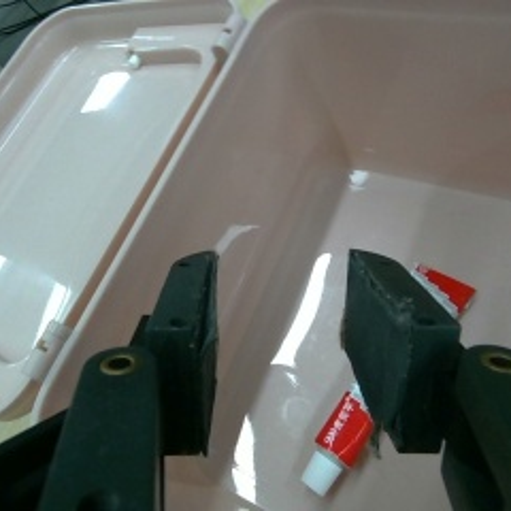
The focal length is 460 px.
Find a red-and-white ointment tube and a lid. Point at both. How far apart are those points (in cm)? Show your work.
Red-and-white ointment tube: pixel (343, 437), depth ≈ 22.0 cm
Lid: pixel (322, 473), depth ≈ 22.0 cm
Offset in the image plane ≈ 2.0 cm
Depth offset = 22.0 - 22.0 = 0.0 cm
Distance = √(offset in the image plane² + depth offset²) = √(2.0² + 0.0²) = 2.0 cm
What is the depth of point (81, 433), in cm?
5.5
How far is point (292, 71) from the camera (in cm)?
22.8
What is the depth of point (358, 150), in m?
0.286
